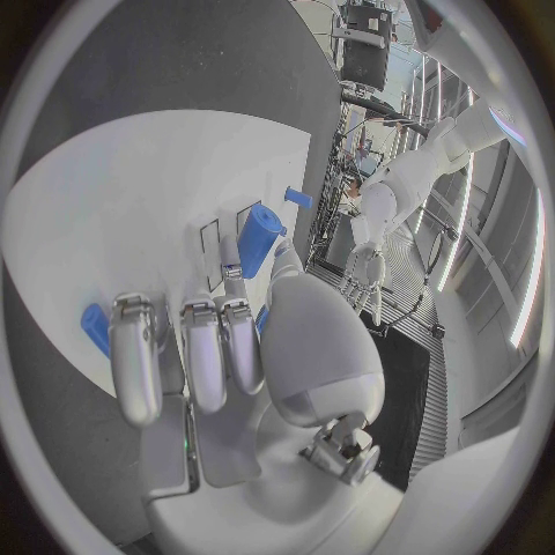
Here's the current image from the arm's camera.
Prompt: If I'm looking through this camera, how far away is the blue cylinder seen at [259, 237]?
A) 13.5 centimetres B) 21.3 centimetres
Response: A

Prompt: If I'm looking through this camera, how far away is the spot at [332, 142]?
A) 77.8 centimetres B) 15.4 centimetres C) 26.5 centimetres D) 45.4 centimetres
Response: D

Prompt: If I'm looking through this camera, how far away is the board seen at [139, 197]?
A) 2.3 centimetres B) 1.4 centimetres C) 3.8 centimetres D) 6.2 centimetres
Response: D

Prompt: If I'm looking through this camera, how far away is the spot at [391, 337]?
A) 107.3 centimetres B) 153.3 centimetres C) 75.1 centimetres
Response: A

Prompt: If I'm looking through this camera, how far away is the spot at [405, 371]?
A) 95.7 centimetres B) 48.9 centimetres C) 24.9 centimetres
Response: A

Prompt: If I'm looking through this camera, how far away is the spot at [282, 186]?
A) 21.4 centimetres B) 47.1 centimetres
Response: A

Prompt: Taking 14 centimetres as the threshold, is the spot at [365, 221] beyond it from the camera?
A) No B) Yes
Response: B

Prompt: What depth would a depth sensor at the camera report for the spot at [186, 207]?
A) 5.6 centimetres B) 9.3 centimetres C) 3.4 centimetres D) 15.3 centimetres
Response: B

